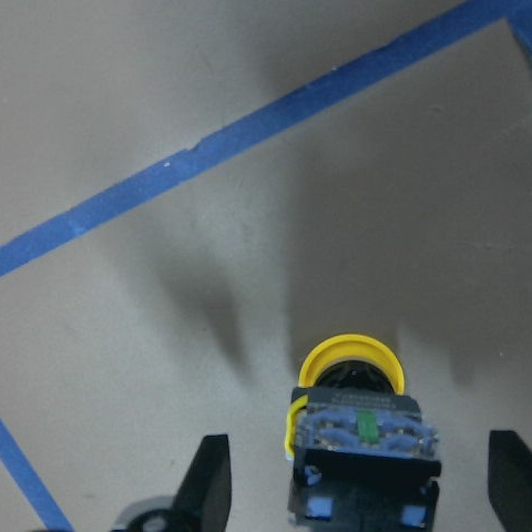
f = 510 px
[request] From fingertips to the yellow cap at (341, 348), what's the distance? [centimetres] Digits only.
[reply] 4.0
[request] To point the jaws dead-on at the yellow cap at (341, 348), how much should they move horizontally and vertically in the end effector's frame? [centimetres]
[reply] 0.3 left / 2.5 up
